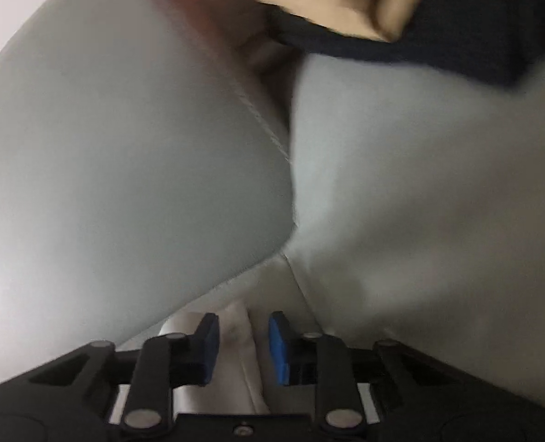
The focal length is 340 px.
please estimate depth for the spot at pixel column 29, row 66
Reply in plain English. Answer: Measured from the camera, the spot at pixel column 29, row 66 is 186 mm away.
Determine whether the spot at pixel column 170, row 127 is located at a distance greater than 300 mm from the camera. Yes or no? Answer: no
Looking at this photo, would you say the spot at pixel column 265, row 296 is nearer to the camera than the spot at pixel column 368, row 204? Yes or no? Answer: no
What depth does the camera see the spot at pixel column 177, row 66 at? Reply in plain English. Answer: From the look of it, the spot at pixel column 177, row 66 is 191 mm from the camera.
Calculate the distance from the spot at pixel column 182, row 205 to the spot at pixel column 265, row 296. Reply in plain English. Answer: The 3D distance between the spot at pixel column 182, row 205 and the spot at pixel column 265, row 296 comes to 80 mm.
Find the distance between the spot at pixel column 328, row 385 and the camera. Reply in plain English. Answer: The depth at the spot at pixel column 328, row 385 is 67 mm.
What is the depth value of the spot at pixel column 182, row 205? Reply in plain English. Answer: From the viewpoint of this photo, the spot at pixel column 182, row 205 is 210 mm away.
